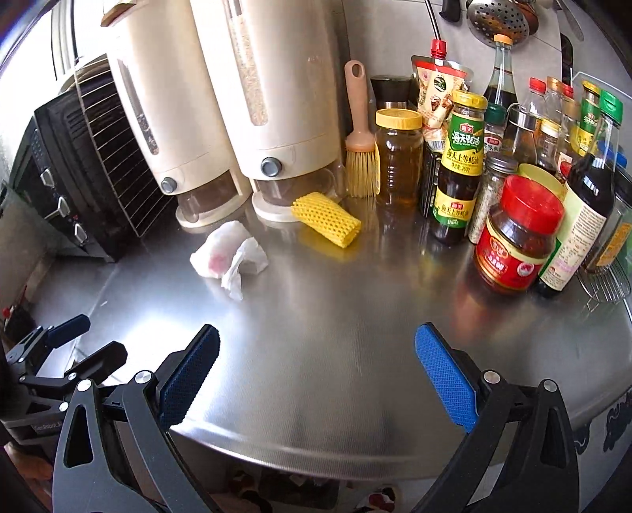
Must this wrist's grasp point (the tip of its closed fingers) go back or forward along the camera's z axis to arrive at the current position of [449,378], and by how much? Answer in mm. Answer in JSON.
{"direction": "back", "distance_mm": 58}

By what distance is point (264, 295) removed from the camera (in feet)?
0.862

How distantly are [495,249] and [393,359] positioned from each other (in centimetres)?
14.5

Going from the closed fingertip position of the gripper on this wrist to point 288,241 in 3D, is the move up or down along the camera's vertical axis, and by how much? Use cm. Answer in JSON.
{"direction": "up", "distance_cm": 6.0}

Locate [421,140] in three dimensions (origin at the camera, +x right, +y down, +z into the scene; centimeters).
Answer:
(13.3, -14.8, 25.6)

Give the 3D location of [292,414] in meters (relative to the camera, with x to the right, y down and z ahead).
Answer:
(-0.019, 0.128, 0.170)

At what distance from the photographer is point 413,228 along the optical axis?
303 mm

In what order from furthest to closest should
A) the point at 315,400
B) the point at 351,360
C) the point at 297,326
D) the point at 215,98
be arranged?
1. the point at 215,98
2. the point at 297,326
3. the point at 351,360
4. the point at 315,400

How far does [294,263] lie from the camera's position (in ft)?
0.954

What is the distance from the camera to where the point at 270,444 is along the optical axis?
0.499 feet

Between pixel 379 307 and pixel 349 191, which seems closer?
pixel 379 307

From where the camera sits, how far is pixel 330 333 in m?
0.220

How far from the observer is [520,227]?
0.510 ft

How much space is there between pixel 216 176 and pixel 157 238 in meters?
0.172

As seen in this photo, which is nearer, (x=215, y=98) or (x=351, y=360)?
(x=351, y=360)

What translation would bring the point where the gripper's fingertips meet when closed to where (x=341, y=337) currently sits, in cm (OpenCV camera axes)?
(2.3, 3.6, 8.6)

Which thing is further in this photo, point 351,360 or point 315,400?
point 351,360

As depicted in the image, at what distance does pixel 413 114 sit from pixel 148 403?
0.346 metres

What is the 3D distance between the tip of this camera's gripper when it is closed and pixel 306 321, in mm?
107

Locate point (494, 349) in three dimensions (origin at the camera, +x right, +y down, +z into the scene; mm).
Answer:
(171, 86, 174)

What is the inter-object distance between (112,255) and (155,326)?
0.233m

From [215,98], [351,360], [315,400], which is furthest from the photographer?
[215,98]

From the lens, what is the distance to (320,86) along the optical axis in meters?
0.230

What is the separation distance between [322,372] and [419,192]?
0.264 meters

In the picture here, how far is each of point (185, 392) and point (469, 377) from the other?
10.0cm

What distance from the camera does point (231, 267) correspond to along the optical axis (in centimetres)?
23.8

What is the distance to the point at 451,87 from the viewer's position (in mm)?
192
